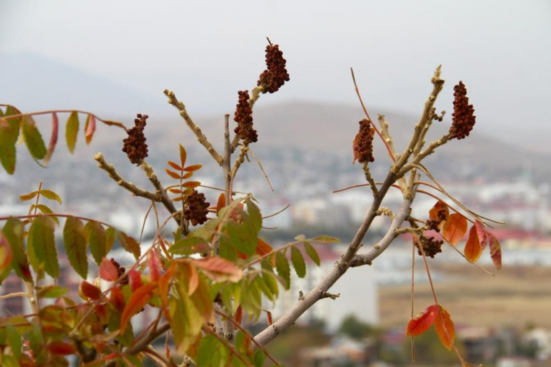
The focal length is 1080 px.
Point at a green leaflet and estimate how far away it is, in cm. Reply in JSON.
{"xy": [76, 245], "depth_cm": 115.6}
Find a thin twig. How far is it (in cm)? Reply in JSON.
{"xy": [193, 126], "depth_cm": 140.5}
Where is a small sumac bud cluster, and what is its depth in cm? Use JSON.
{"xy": [462, 113], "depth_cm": 125.0}
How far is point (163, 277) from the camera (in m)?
1.023
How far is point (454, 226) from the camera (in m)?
1.412
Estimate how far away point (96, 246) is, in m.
1.180
